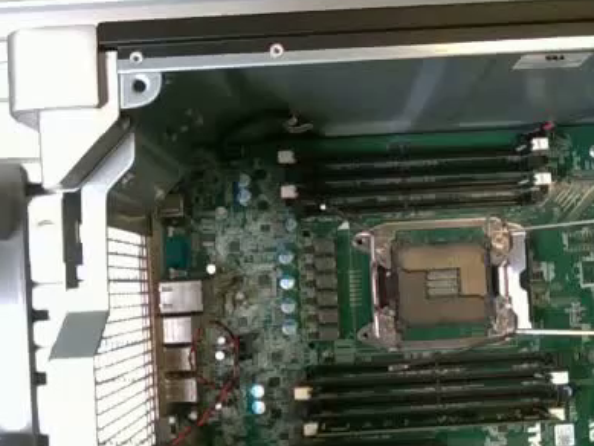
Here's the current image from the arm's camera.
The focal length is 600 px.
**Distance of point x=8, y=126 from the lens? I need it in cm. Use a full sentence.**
Measured from the camera, point x=8, y=126 is 39.6 cm away.

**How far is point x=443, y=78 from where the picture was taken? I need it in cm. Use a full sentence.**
From the viewpoint of this photo, point x=443, y=78 is 25.3 cm away.

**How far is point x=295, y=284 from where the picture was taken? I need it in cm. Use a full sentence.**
Point x=295, y=284 sits 35.6 cm from the camera.

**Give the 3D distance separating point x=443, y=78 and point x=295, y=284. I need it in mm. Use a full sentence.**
The direct distance between point x=443, y=78 and point x=295, y=284 works out to 155 mm.

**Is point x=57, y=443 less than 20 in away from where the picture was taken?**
Yes

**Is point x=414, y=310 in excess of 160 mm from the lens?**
Yes

